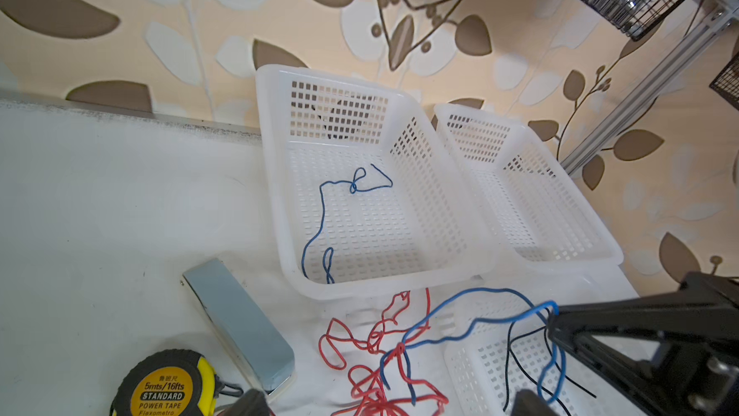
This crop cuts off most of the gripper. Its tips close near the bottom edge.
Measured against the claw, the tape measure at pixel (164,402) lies left.
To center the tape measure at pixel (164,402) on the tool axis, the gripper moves 7.1 in to the left and 4.7 in down.
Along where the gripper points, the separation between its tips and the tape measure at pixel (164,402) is 3.6 in.
